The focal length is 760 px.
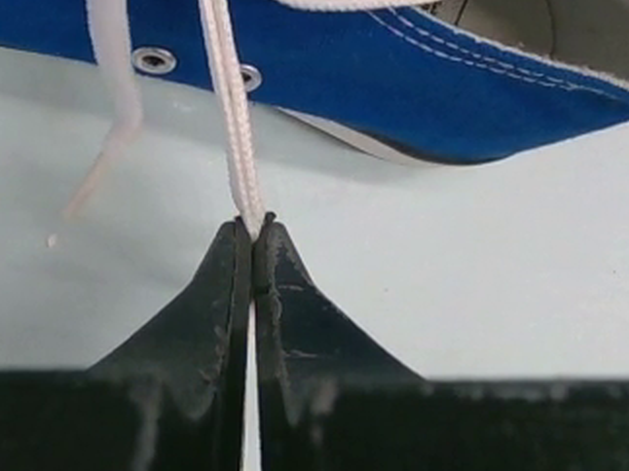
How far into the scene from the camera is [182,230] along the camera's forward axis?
0.630ft

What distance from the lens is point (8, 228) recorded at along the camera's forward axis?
178mm

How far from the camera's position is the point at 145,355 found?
0.085 meters

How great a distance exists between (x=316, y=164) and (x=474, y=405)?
0.548 ft

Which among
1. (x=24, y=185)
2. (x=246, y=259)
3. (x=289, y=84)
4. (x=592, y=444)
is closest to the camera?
(x=592, y=444)

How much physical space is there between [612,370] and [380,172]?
103mm

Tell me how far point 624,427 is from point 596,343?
221 mm

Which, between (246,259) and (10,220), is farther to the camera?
(10,220)

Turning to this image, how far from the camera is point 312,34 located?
0.133 m

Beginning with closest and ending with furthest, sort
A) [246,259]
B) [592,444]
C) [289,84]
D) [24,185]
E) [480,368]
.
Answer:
1. [592,444]
2. [246,259]
3. [289,84]
4. [24,185]
5. [480,368]

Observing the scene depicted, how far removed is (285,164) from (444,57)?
70 millimetres

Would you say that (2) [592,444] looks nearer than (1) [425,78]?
Yes

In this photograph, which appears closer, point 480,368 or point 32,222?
point 32,222

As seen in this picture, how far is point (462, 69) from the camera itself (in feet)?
0.455

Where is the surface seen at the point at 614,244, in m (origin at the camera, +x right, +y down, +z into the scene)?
(0.090, 0.002, 0.238)

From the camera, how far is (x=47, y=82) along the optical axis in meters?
0.173

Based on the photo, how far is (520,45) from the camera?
0.620 feet

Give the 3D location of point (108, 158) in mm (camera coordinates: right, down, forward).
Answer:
(-50, -19, 180)

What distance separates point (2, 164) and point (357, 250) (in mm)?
94

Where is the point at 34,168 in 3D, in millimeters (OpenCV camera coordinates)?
(-67, -16, 177)

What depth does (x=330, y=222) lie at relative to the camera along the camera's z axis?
20.5cm

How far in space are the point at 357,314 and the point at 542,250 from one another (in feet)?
0.197

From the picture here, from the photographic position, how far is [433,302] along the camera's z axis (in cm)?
22.1
